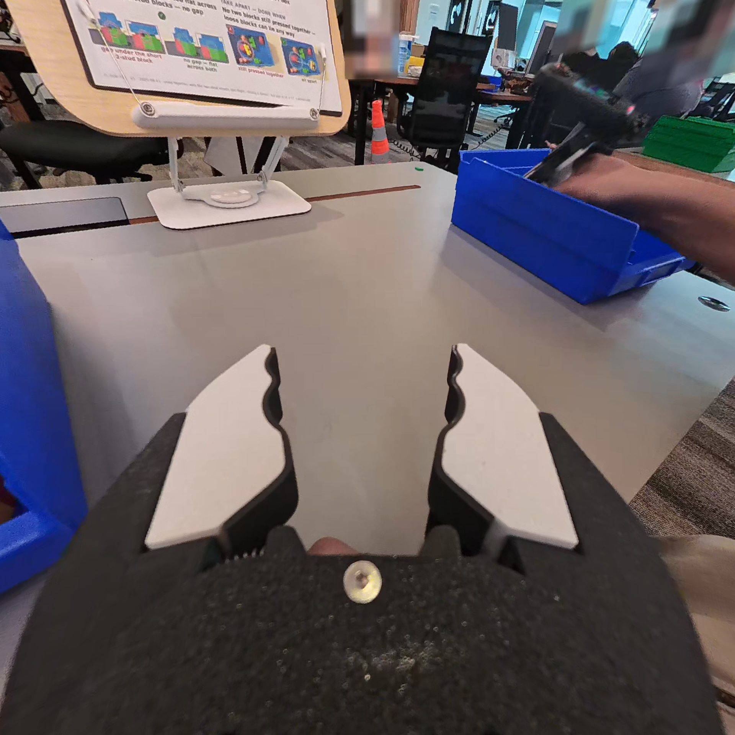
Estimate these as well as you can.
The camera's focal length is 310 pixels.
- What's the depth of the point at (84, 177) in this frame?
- 236.7 centimeters
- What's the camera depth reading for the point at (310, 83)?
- 40.9 centimeters
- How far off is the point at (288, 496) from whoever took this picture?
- 7.3 centimeters
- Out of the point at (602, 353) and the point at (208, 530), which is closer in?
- the point at (208, 530)
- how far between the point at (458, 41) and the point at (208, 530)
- 308.2 centimeters
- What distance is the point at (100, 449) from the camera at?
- 20.4 centimeters
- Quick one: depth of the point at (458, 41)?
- 208.2 centimeters
